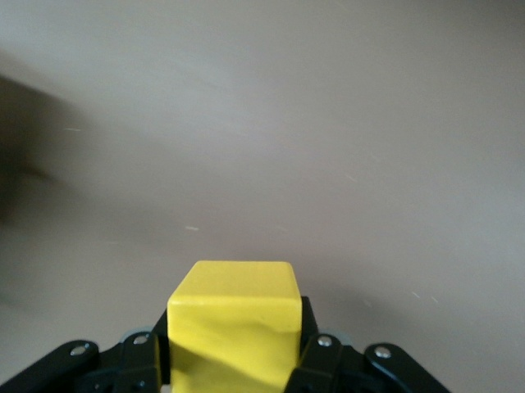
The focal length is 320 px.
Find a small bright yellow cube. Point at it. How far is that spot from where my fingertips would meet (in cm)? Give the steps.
Where the fingertips would meet: pixel (243, 313), depth ≈ 16.4 cm
Small bright yellow cube: pixel (234, 311), depth ≈ 12.2 cm
Forward = object depth - fingertip depth = 12.2 - 16.4 = -4.2 cm
Right of the fingertips ≈ -0.1 cm
Down from the fingertips ≈ -1.6 cm
Straight-line distance = √(forward² + right² + down²) = √((-4.2)² + (-0.1)² + (-1.6)²) = 4.5 cm
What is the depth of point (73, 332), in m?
0.40
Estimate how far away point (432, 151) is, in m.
0.35
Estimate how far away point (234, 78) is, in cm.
36.6
